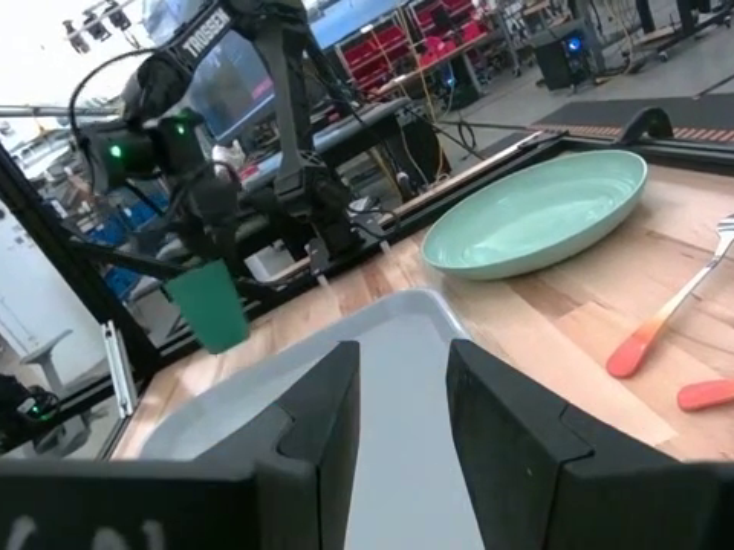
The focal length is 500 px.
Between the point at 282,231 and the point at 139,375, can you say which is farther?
the point at 282,231

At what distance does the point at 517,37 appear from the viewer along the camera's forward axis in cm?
541.6

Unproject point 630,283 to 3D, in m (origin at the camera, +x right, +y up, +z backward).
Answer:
(0.216, -0.007, -0.408)

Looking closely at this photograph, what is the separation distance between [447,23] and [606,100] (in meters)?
1.816

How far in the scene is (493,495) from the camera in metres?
0.078

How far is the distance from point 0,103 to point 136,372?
5.022 meters

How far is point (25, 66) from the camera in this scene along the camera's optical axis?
446.9cm

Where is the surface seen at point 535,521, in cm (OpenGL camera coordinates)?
(2.1, -3.1, -6.3)

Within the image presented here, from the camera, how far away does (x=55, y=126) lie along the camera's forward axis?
184.81 inches

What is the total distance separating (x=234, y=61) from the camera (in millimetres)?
1227

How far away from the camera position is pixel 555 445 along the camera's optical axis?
0.201 ft

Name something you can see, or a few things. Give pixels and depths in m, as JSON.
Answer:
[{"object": "cup", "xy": [216, 307], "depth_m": 0.677}]

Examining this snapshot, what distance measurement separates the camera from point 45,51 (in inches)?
177.54

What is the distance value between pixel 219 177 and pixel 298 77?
0.240m

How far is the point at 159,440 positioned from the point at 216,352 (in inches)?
6.97

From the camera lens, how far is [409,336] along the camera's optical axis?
0.505m

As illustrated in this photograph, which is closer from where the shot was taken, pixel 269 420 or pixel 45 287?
pixel 269 420

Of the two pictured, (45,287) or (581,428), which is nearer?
(581,428)
